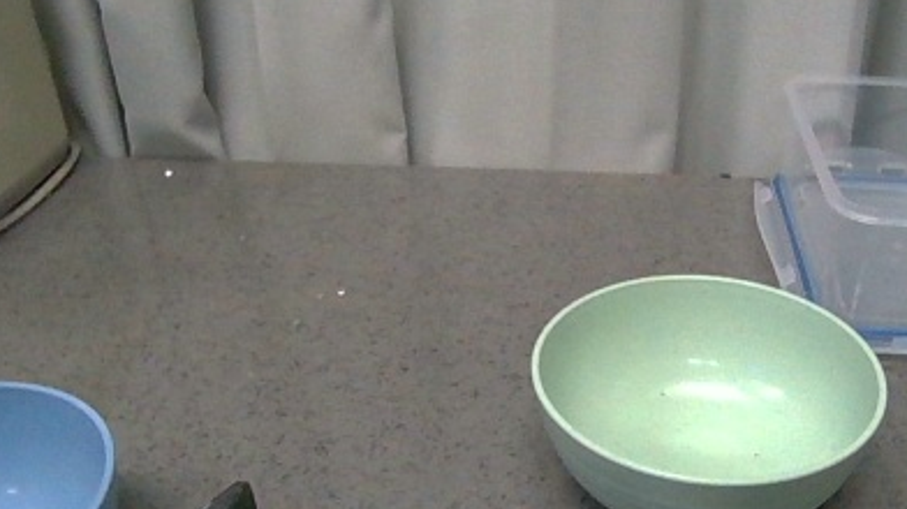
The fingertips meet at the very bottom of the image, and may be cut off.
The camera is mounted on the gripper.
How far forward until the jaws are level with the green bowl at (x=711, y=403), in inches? Around 10.2 in.
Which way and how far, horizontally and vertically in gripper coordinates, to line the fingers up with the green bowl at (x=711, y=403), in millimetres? Right: 66 mm, down: 177 mm.
